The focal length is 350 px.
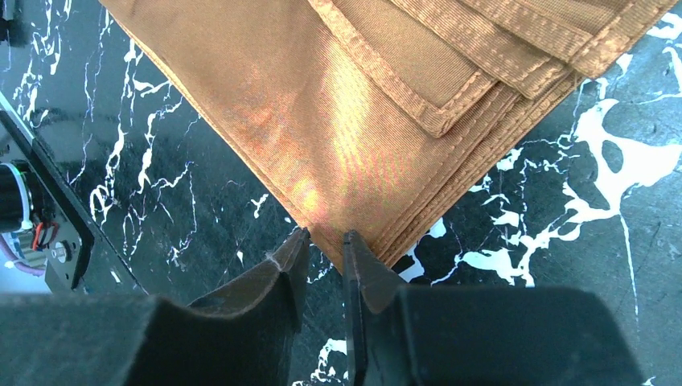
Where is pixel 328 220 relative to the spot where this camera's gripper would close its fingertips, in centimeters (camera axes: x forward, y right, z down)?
(0.6, 0.2, -0.7)

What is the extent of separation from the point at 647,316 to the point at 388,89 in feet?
0.364

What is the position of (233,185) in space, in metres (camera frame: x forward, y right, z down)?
(0.189, -0.059, -0.006)

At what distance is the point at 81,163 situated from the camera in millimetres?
277

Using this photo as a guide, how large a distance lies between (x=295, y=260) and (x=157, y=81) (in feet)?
0.539

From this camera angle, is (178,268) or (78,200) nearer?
(178,268)

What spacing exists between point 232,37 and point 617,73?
155 mm

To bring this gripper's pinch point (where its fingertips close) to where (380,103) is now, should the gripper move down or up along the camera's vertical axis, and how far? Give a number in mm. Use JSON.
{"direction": "up", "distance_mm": 53}

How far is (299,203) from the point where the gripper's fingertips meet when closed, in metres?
0.023

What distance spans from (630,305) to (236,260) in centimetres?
17.4

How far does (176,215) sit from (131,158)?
0.058 metres

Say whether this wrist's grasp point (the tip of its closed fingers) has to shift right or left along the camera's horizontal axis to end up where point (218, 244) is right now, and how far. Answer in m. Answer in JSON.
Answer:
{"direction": "left", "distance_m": 0.064}

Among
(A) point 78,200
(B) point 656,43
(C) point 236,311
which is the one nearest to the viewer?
(C) point 236,311

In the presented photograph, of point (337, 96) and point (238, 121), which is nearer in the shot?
point (337, 96)

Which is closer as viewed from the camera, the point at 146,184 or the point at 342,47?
the point at 342,47

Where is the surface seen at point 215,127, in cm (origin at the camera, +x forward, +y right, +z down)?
(18.5, -6.7, -3.7)

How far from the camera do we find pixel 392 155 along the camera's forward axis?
0.135 metres

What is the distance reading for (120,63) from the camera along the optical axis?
0.228 meters

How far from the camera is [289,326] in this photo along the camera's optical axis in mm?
107

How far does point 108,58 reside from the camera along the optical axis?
23.5cm

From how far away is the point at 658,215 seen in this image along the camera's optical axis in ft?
0.329

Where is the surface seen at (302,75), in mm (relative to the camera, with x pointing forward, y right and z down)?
(151, -17, -53)

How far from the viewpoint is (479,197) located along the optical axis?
125 millimetres

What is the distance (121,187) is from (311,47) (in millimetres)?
187

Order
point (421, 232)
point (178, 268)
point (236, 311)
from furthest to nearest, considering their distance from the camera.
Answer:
1. point (178, 268)
2. point (421, 232)
3. point (236, 311)

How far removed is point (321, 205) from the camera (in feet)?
0.511

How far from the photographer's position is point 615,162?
0.103 metres
